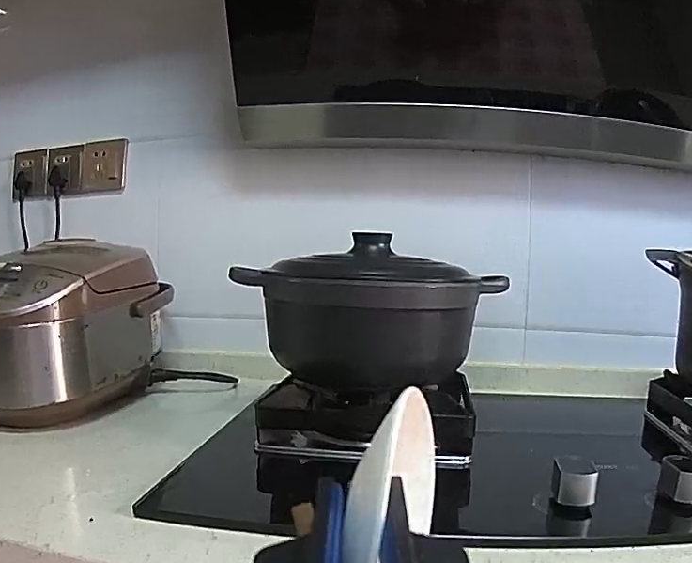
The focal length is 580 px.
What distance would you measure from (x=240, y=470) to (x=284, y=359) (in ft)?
0.425

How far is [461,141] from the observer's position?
79.6cm

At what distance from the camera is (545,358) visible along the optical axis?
0.871 meters

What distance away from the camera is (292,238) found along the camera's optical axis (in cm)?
91.7

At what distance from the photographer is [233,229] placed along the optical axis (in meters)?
0.928

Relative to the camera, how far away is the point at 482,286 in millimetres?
588

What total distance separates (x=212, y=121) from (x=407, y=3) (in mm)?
387

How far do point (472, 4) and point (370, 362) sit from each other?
0.484m

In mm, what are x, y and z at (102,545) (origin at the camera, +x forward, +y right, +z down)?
(351, -173, 180)

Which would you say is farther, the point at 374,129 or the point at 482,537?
the point at 374,129

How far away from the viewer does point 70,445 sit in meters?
0.556

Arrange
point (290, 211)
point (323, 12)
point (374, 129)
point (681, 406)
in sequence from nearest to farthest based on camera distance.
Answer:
point (681, 406), point (323, 12), point (374, 129), point (290, 211)

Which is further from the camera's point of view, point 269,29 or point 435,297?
point 269,29

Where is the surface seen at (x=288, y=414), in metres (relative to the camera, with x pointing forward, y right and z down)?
(0.543, -0.055, 0.126)

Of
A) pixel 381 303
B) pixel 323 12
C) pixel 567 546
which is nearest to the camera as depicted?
pixel 567 546

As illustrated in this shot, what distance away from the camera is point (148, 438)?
59.4 centimetres

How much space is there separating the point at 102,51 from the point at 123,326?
569 millimetres

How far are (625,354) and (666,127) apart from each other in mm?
366

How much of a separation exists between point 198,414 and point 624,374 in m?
0.635

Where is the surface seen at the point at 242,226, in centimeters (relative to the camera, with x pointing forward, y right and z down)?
(92.6, -16.6, -9.0)

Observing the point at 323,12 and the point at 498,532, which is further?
the point at 323,12

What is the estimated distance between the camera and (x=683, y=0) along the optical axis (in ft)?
2.049

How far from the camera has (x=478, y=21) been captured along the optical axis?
69.7cm
